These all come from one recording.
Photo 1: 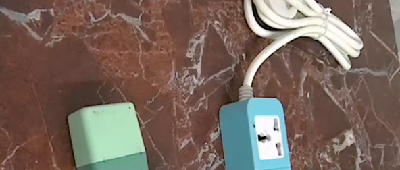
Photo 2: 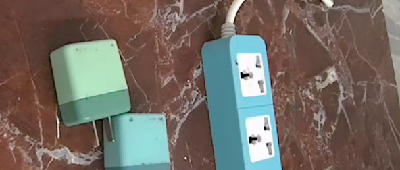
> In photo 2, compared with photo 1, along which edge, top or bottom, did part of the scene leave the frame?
Top
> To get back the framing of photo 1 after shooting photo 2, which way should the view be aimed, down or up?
Up
